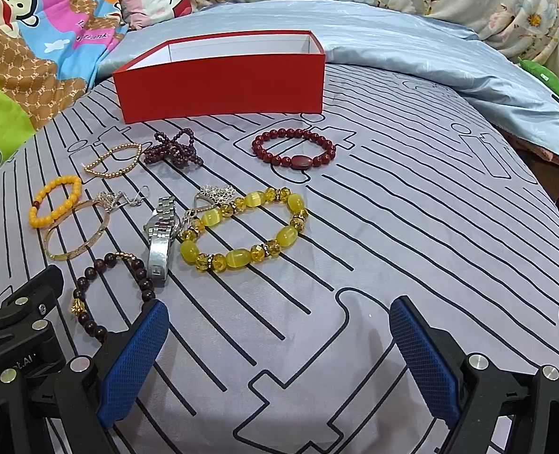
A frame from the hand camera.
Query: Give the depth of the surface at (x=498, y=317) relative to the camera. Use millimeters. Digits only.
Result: 130
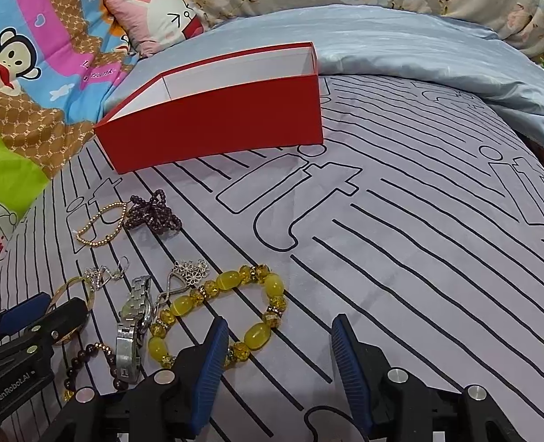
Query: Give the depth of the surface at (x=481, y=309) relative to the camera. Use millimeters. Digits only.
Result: 114
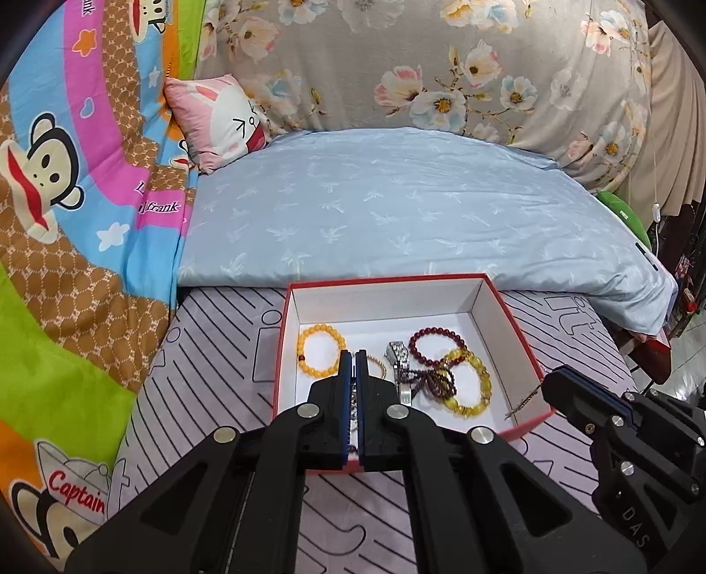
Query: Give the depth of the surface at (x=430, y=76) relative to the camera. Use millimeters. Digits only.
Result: 732
